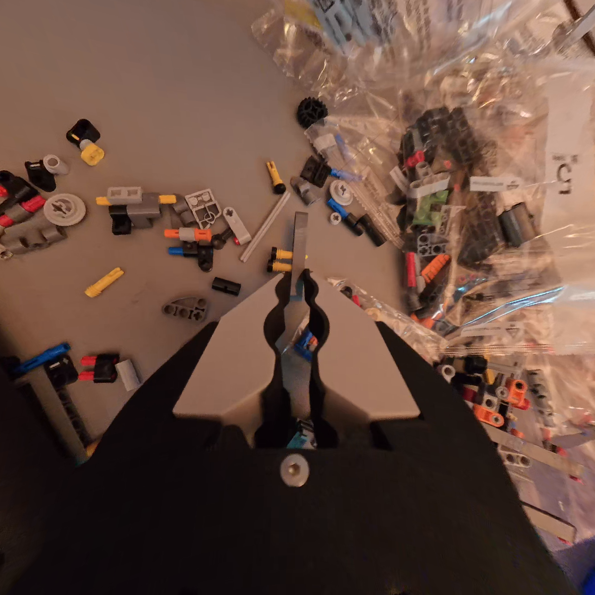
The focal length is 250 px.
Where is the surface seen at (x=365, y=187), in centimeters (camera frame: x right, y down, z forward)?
(4.8, -7.7, 17.4)

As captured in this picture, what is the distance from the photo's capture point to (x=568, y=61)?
16.4 cm

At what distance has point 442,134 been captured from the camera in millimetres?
162

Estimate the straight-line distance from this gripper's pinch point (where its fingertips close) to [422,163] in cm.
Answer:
11.3

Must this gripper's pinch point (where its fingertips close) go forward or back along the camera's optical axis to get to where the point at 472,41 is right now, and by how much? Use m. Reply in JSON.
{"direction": "back", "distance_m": 0.028}

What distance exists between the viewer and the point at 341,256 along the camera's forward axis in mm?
172

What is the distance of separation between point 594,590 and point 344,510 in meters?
0.310

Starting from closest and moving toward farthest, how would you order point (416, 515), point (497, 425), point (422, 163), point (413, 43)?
point (416, 515) → point (413, 43) → point (497, 425) → point (422, 163)

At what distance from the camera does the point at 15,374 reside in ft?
0.414

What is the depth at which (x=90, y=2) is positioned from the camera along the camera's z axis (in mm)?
151

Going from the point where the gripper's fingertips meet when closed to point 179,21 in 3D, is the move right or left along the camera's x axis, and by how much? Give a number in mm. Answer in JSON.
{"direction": "left", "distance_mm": 76}

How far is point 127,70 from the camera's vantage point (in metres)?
0.153

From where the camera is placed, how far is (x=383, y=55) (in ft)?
0.418

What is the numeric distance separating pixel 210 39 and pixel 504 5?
16.3cm

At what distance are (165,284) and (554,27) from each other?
33.5cm

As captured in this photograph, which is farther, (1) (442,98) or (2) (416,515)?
(1) (442,98)

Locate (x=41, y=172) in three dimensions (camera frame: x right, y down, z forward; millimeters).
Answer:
(-137, -67, 134)

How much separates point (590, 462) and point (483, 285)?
15.1cm

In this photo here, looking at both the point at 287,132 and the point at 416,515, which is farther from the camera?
the point at 287,132

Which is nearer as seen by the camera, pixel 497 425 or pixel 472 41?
pixel 472 41

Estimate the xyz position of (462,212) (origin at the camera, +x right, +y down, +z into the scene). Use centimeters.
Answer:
(10.6, -5.5, 16.1)

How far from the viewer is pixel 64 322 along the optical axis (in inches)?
5.38

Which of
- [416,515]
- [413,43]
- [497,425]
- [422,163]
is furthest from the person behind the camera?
[422,163]

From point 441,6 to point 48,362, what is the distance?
249 millimetres

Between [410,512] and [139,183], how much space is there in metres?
0.189

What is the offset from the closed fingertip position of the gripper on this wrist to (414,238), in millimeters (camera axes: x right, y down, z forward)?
(81, -26, 21)

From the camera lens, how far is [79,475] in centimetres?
12.4
